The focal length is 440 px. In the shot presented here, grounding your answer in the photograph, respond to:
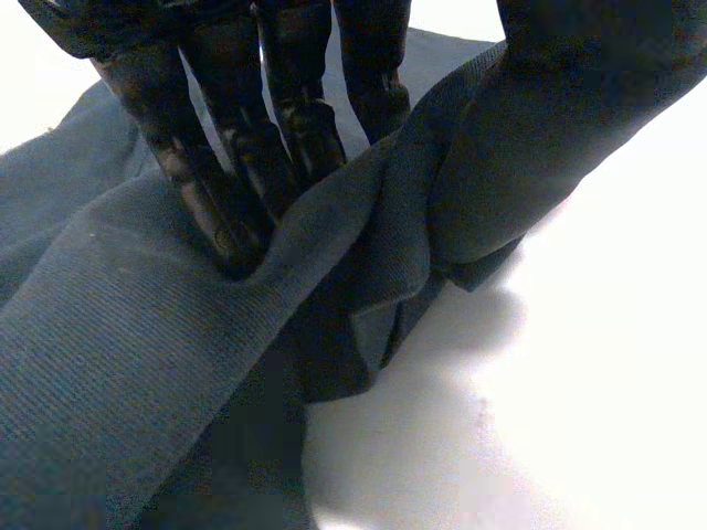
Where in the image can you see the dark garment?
[133,366]

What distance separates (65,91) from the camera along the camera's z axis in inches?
25.34
